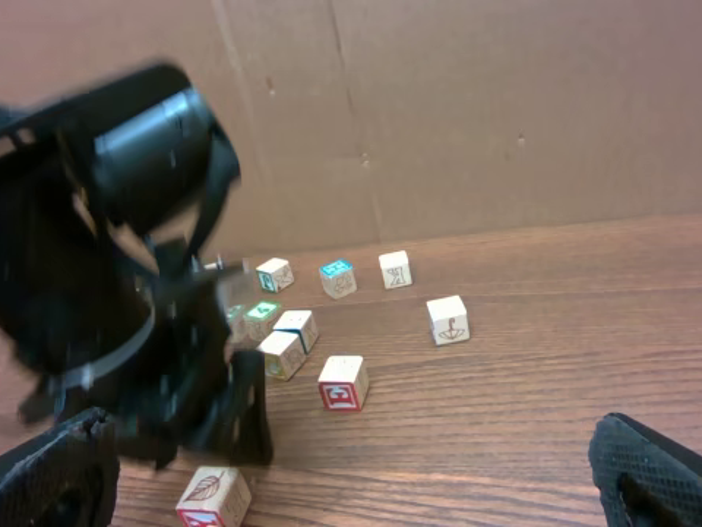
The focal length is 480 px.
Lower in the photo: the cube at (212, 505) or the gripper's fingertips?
the cube at (212, 505)

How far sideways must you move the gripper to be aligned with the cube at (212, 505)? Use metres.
left: 0.091

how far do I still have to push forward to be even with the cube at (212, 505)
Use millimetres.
121

